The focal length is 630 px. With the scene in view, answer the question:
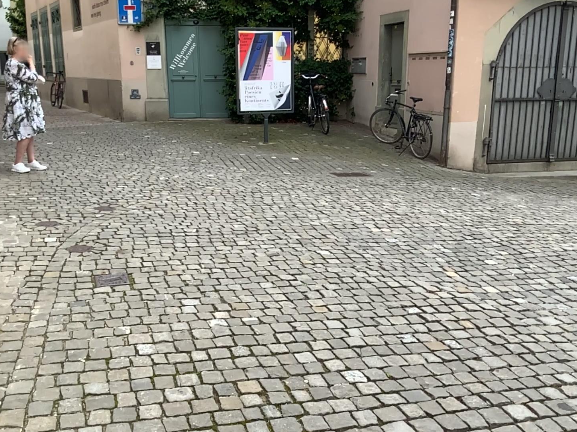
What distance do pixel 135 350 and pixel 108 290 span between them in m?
0.86

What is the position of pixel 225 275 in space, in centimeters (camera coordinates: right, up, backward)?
(-42, -40, -423)

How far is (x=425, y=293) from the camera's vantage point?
419 cm

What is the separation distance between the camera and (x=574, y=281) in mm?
4753

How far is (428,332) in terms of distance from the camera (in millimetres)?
3542

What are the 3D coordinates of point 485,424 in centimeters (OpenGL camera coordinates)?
(80, -86, -263)

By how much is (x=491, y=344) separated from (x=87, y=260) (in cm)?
267

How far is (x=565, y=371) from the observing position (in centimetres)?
319

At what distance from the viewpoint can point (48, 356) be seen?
292cm

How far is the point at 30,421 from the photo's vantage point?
7.84ft

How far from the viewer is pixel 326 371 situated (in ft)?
9.76

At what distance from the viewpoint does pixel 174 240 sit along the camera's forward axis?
195 inches

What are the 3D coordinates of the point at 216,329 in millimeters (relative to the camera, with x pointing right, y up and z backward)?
(-383, -602, -3340)

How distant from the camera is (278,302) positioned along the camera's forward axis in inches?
150
